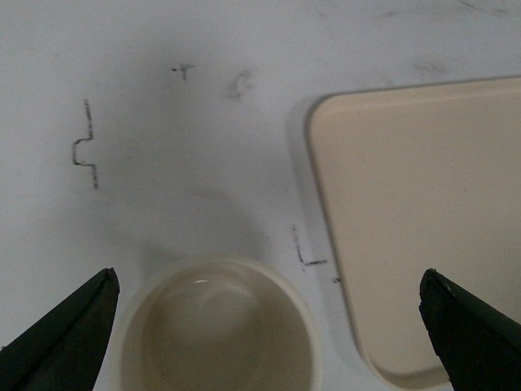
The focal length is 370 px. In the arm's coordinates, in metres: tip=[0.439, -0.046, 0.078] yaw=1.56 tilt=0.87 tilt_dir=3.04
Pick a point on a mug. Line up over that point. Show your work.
Mug: at (220, 338)
Spot straight below the gripper: (212, 302)
Offset right in the image ≈ 0.006 m
Offset up in the image ≈ -0.023 m
Image right, in the arm's axes = (cos(yaw), sin(yaw)) = (cos(1.56), sin(1.56)) = (0.011, 1.000)
Image up, in the arm's axes = (-sin(yaw), cos(yaw)) = (-1.000, 0.011)
Move = offset right × image right + offset up × image up = 0.006 × (0.011, 1.000) + (-0.023) × (-1.000, 0.011) = (0.023, 0.006) m
New position = tip + move = (0.439, -0.046) + (0.023, 0.006) = (0.462, -0.040) m
Length of the move = √(0.023² + 0.006²) = 0.024 m
Lined up to begin with (within 0.02 m)? 0.024 ≥ 0.02, so no
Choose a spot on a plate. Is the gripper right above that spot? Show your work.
Plate: at (433, 227)
Spot straight below the gripper: (212, 302)
Offset right in the image ≈ 0.165 m
Offset up in the image ≈ 0.058 m
Image right, in the arm's axes = (cos(yaw), sin(yaw)) = (cos(1.56), sin(1.56)) = (0.011, 1.000)
Image up, in the arm's axes = (-sin(yaw), cos(yaw)) = (-1.000, 0.011)
Move = offset right × image right + offset up × image up = 0.165 × (0.011, 1.000) + 0.058 × (-1.000, 0.011) = (-0.056, 0.166) m
New position = tip + move = (0.439, -0.046) + (-0.056, 0.166) = (0.383, 0.120) m
Length of the move = √((-0.056)² + 0.166²) = 0.175 m
Lined up (within 0.02 m)? 0.175 ≥ 0.02, so no
